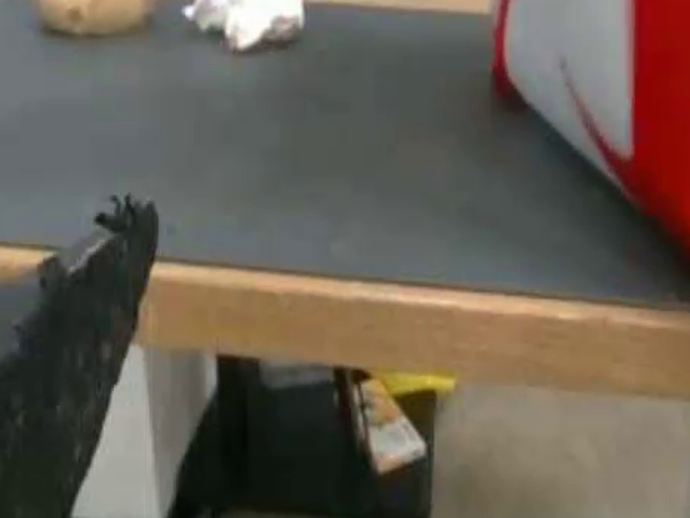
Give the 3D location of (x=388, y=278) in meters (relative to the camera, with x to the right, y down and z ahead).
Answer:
(0.016, 0.005, 0.258)

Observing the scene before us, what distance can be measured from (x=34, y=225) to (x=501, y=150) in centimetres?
21.2

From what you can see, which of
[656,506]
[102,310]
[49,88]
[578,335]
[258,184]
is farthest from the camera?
[656,506]

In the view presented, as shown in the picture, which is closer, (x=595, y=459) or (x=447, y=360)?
(x=447, y=360)

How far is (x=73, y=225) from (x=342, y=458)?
111.8 centimetres

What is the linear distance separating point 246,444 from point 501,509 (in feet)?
1.616

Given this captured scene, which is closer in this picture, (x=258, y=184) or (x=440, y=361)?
(x=440, y=361)

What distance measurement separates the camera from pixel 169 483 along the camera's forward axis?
1296 mm

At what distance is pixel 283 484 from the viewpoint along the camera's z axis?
52.19 inches

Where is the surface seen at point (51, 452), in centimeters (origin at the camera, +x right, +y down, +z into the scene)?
(-3.8, 1.9, 9.6)

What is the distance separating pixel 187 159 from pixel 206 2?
0.192m

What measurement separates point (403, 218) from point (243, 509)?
3.740ft

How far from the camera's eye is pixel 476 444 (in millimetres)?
1493

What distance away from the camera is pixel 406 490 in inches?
51.53

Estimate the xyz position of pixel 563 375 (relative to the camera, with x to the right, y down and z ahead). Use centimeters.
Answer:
(7.7, 3.0, 24.7)

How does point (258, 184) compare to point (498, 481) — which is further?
point (498, 481)

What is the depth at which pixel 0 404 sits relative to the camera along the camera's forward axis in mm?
86

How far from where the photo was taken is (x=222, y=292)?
26.0cm

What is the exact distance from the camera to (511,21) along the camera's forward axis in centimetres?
35.7

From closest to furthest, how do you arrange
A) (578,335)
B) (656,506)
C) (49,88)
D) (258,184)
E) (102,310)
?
(102,310) → (578,335) → (258,184) → (49,88) → (656,506)

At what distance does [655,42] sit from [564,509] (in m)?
1.235

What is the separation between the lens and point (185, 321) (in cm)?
26.6

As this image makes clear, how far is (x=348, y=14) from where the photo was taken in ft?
1.926
